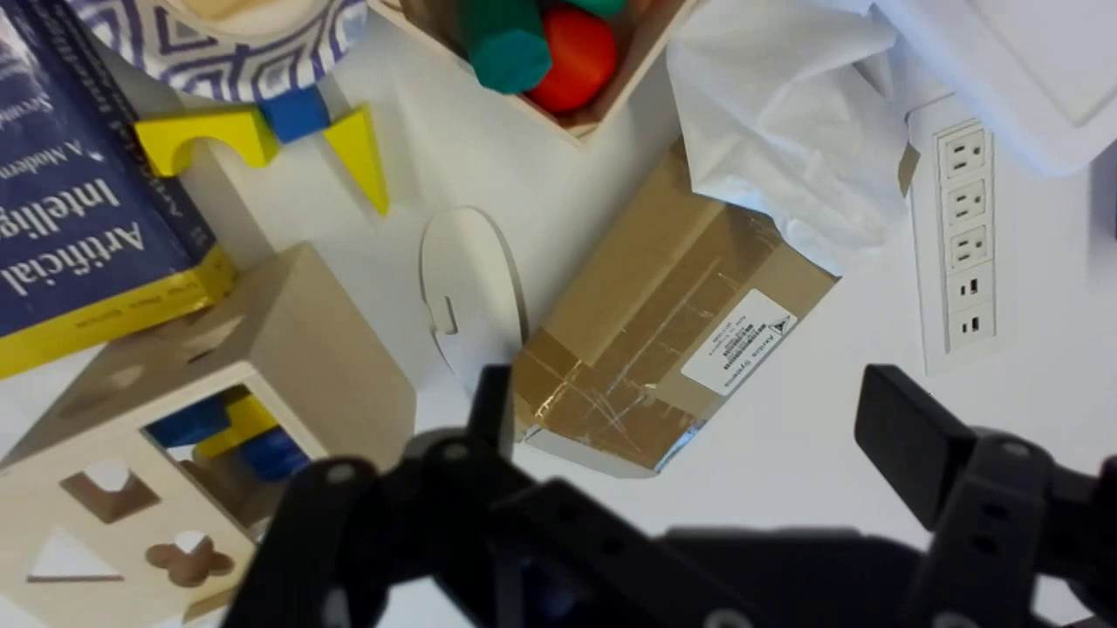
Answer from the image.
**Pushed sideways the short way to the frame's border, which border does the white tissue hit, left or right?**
right

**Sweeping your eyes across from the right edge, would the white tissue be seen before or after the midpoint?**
before

